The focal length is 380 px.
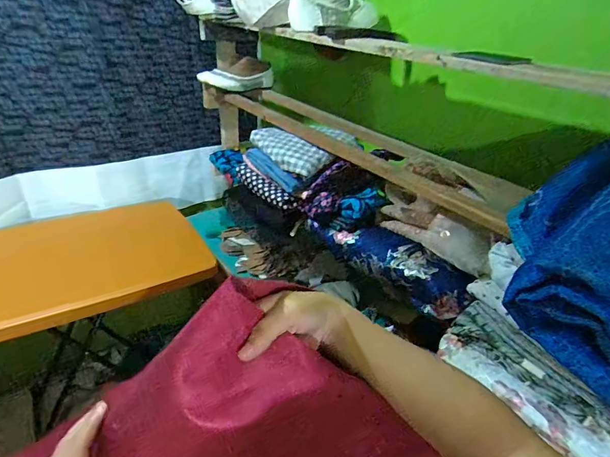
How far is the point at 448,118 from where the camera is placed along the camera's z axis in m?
1.14

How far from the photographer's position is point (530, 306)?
0.44m

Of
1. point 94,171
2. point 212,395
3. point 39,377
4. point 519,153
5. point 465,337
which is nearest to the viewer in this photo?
point 212,395

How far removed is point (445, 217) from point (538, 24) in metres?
0.43

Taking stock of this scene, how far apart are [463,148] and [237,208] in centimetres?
71.0

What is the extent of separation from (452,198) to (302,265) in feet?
2.00

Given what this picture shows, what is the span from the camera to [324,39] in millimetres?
815

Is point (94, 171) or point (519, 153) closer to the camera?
point (519, 153)

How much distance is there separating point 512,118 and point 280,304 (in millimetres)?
856

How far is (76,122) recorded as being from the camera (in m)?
1.15

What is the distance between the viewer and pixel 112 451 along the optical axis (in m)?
0.96

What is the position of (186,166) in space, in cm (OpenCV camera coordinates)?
(-44.2, -23.3, 143.1)

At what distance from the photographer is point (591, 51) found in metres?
0.60

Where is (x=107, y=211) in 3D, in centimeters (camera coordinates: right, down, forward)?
(-59.8, -5.3, 116.0)

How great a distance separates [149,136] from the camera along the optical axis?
1309 millimetres

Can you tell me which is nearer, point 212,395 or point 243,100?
point 212,395

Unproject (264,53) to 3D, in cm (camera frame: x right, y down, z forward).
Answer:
(-15.9, -67.9, 148.6)

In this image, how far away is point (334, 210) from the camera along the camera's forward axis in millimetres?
864

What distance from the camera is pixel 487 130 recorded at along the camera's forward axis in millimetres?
1027

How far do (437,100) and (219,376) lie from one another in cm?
101.0

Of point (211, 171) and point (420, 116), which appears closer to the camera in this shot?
point (420, 116)

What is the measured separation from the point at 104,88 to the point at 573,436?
1353mm

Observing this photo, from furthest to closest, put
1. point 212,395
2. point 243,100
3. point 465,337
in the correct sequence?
point 243,100
point 465,337
point 212,395
